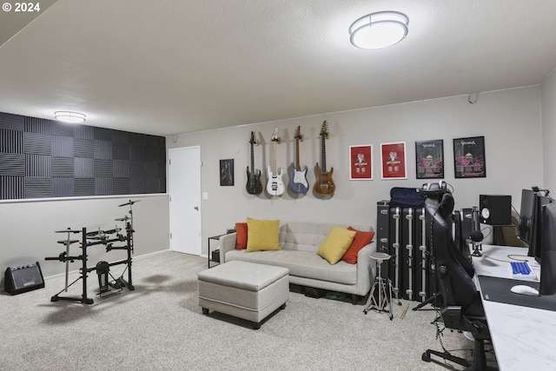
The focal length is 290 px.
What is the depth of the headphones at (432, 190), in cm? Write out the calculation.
Opposite edges: (419, 192), (447, 187)
Real size ≈ 20.9 cm
Apparent size = √((447 − 419)² + (192 − 187)²) = 28 px
Depth = focal length × real size / apparent size = 290 × 20.9 / 28 = 216.5 cm
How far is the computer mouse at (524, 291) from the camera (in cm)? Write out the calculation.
Opposite edges: (510, 288), (539, 292)
Real size ≈ 16.7 cm
Apparent size = √((539 − 510)² + (292 − 288)²) = 29 px
Depth = focal length × real size / apparent size = 290 × 16.7 / 29 = 167.0 cm
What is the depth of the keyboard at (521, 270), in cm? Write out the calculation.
Opposite edges: (511, 274), (536, 274)
Real size ≈ 17.4 cm
Apparent size = 536 − 511 = 25 px
Depth = focal length × real size / apparent size = 290 × 17.4 / 25 = 201.8 cm
